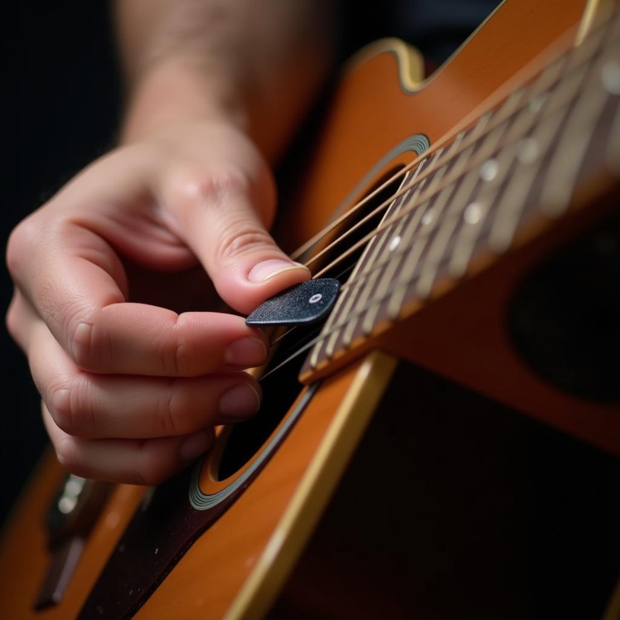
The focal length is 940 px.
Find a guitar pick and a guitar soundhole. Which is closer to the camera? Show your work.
Guitar pick: at (298, 304), depth ~ 24.3 cm
Guitar soundhole: at (293, 342), depth ~ 27.2 cm
Compare the depths: 24.3 < 27.2
Answer: guitar pick
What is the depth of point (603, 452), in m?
0.220
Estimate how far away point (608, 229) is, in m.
0.183
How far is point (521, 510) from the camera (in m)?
0.223
